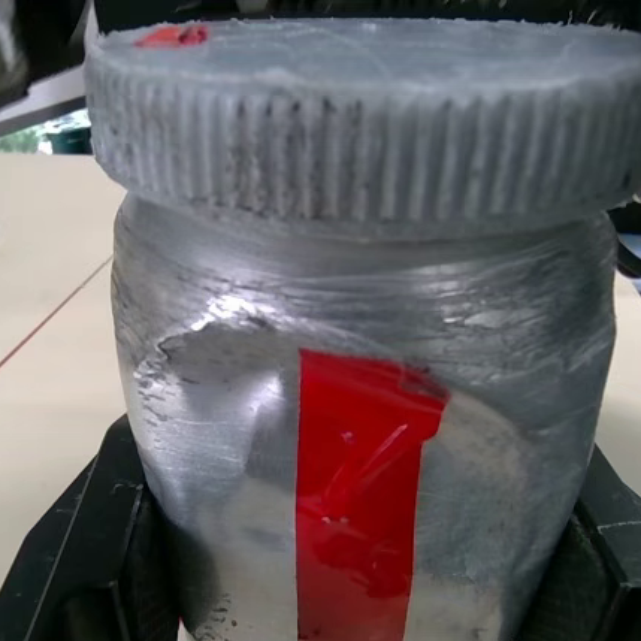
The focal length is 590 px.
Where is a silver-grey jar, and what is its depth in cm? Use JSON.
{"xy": [363, 492], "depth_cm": 5.5}
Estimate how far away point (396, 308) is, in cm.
5.3
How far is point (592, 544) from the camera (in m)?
0.061
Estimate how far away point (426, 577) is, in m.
0.059
